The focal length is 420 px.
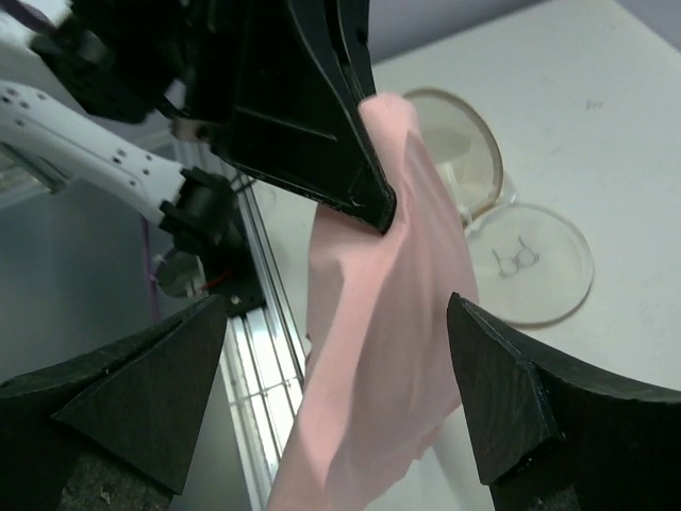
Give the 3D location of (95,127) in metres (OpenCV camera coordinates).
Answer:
(-0.264, -0.131, 0.431)

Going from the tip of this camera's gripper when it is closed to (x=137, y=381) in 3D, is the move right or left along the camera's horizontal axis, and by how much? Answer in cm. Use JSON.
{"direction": "left", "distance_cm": 4.0}

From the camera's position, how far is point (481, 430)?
0.360ft

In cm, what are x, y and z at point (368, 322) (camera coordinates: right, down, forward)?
(0.6, 2.2, 13.7)

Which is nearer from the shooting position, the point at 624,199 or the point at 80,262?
the point at 624,199

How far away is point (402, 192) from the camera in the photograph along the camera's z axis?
0.145m

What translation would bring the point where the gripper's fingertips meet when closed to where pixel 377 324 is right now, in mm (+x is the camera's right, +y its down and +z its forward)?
(15, 5, -9)

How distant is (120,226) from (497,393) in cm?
67.5

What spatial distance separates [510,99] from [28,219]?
0.802m

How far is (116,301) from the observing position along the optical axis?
0.584 meters

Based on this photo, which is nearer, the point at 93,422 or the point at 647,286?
the point at 93,422

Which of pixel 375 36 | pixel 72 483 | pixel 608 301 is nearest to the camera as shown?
pixel 72 483

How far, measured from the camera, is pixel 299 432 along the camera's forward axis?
13.4cm

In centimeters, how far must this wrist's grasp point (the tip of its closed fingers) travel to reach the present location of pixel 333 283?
0.8

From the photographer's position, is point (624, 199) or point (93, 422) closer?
point (93, 422)

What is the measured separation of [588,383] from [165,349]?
0.091 m

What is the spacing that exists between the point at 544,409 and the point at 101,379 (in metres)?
0.081

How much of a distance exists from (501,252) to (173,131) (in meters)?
0.444

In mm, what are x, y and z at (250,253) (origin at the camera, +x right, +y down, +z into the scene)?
(-137, 1, 582)

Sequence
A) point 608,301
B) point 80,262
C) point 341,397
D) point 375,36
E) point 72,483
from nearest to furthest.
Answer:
1. point 72,483
2. point 341,397
3. point 608,301
4. point 80,262
5. point 375,36

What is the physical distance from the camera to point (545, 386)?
74 mm

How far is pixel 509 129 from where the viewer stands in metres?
0.623

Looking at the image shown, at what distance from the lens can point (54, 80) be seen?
273mm

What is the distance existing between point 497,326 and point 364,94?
0.330 feet

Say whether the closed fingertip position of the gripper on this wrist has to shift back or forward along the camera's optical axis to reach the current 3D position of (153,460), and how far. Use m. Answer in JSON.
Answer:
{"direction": "back", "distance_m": 0.053}

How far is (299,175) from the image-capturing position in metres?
0.167

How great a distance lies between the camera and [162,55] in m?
0.229
